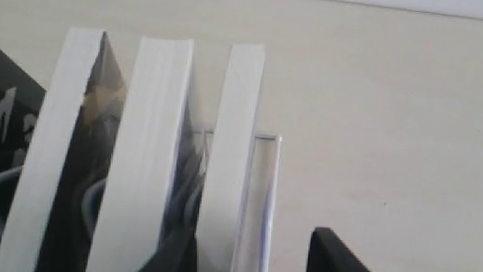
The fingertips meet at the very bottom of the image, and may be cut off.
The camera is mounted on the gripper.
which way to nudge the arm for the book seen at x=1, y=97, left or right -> left
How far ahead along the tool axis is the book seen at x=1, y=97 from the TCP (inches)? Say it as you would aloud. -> three inches
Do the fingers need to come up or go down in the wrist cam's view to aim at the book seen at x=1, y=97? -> up
